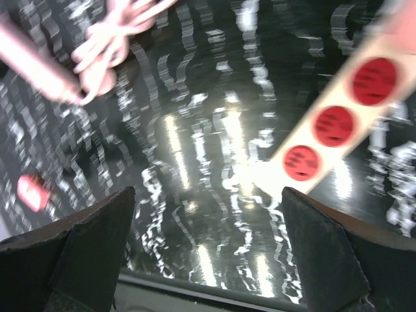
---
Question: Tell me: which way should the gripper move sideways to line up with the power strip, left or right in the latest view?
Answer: right

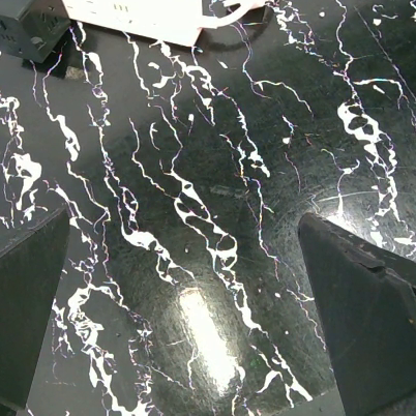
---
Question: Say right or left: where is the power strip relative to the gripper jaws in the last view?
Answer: left

